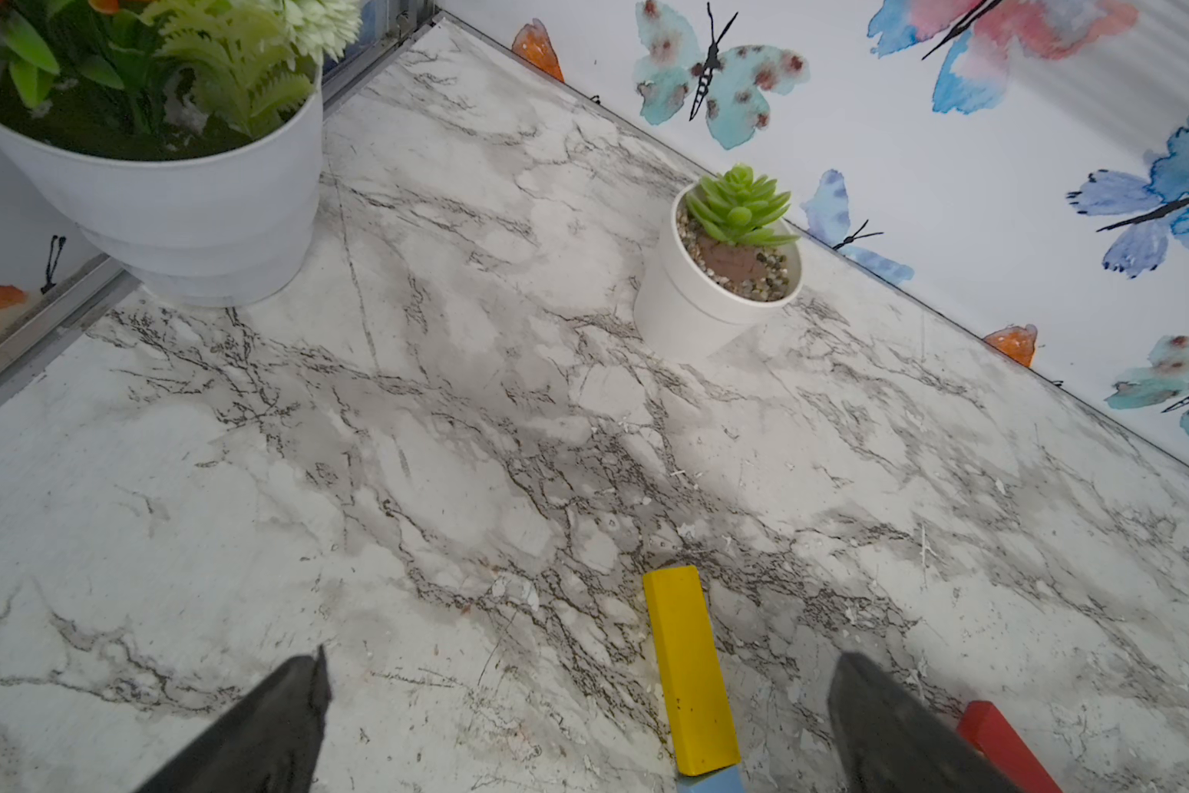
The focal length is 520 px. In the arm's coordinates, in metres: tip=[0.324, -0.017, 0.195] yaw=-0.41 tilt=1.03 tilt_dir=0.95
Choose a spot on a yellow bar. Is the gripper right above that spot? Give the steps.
Yellow bar: at (688, 678)
Going straight down, the gripper lands at: (443, 689)
Error right in the picture ~ 0.123 m
Error up in the picture ~ 0.005 m
Picture right, in the arm's axes = (cos(yaw), sin(yaw)) = (cos(-0.41), sin(-0.41)) = (0.917, -0.399)
Picture up, in the arm's axes = (-sin(yaw), cos(yaw)) = (0.399, 0.917)
Move = error right * picture right + error up * picture up = 0.123 * (0.917, -0.399) + 0.005 * (0.399, 0.917) = (0.115, -0.044) m
Target = tip + move = (0.324, -0.017) + (0.115, -0.044) = (0.439, -0.061) m
Length of the move = sqrt(0.115**2 + (-0.044)**2) = 0.123 m
Lined up (within 0.02 m)? 0.123 >= 0.02, so no
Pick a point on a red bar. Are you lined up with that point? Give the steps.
Red bar: at (1011, 755)
Going straight down, the gripper lands at: (443, 689)
Error right in the picture ~ 0.331 m
Error up in the picture ~ -0.032 m
Picture right, in the arm's axes = (cos(yaw), sin(yaw)) = (cos(-0.41), sin(-0.41)) = (0.917, -0.399)
Picture up, in the arm's axes = (-sin(yaw), cos(yaw)) = (0.399, 0.917)
Move = error right * picture right + error up * picture up = 0.331 * (0.917, -0.399) + (-0.032) * (0.399, 0.917) = (0.291, -0.161) m
Target = tip + move = (0.324, -0.017) + (0.291, -0.161) = (0.615, -0.178) m
Length of the move = sqrt(0.291**2 + (-0.161)**2) = 0.333 m
Lined up (within 0.02 m)? 0.333 >= 0.02, so no
